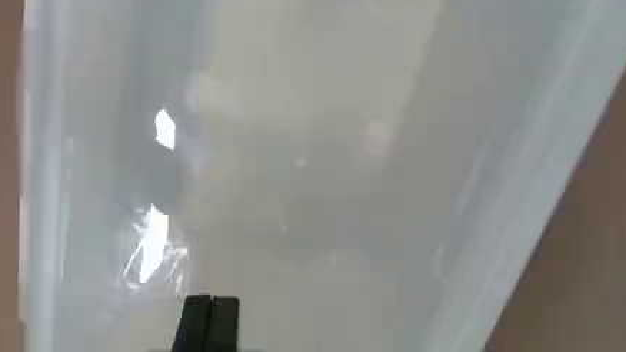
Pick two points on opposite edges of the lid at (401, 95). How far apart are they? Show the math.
Physical size ≈ 29.1 cm
Edges: (25, 83), (606, 102)
Size in the image = √((606 - 25)² + (102 - 83)²) = 581 px
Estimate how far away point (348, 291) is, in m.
0.30
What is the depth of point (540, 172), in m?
0.29
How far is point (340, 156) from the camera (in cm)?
27.1
